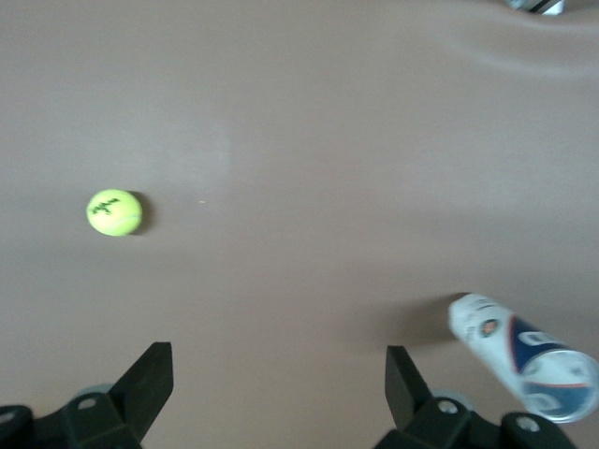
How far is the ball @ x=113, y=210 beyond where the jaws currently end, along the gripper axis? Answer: 13.6 inches
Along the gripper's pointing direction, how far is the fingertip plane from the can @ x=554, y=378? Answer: 7.3 inches
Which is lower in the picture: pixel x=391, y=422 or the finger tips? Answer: pixel x=391, y=422
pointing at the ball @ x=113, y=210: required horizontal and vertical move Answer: 10.0 inches to the left and 2.3 inches up
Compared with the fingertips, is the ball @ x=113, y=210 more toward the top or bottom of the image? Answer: top
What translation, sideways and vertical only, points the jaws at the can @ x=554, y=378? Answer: 10.2 inches to the right and 4.1 inches down
